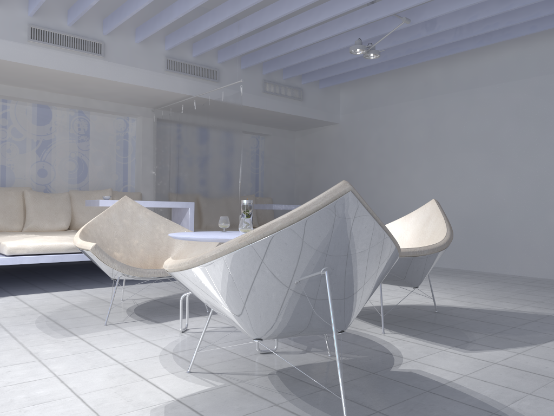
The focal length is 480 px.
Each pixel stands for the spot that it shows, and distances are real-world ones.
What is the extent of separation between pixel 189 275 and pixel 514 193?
4.68 m

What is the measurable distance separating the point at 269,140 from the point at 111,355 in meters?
5.88

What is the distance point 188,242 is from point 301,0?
7.75 ft

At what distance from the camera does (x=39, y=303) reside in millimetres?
3318

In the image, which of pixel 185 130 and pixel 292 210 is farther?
pixel 185 130

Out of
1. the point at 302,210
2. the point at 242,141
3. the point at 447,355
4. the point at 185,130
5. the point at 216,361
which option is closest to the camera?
the point at 302,210

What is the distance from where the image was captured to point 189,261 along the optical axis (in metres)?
1.58

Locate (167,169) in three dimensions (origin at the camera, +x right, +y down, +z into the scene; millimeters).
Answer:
(-1374, -478, 6018)

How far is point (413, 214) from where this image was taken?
129 inches

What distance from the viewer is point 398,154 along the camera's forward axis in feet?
21.1

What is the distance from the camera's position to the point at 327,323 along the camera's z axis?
1722 millimetres

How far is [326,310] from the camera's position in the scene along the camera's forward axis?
1679 mm

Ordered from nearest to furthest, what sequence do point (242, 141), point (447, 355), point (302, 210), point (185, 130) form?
point (302, 210) < point (447, 355) < point (242, 141) < point (185, 130)

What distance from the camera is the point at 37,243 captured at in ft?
11.9

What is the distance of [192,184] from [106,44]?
1722 millimetres

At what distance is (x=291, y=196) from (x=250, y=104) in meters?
2.21

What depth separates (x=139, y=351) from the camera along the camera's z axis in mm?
2234

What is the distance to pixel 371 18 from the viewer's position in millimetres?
4479

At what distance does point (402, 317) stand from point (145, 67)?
385 centimetres

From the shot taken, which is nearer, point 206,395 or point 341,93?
point 206,395

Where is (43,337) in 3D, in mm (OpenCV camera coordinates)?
(-1198, 660, 2456)

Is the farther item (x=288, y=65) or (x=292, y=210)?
(x=288, y=65)

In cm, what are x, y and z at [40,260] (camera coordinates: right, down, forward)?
(-178, 40, 362)
